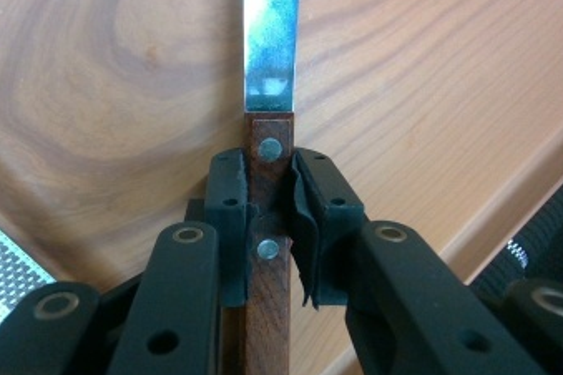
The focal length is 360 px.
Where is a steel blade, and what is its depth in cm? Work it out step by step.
Location: (269, 52)
Edges: (244, 53), (294, 53)
Span in pixels = 294 - 244 = 50 px
Physical span ≈ 1.3 cm
Depth = focal length · physical span / span in pixels = 360 · 1.3 / 50 = 9.4 cm
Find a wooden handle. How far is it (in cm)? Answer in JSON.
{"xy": [268, 244], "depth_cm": 9.7}
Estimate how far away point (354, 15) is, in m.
0.118
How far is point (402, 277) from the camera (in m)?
0.062
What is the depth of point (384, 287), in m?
0.064
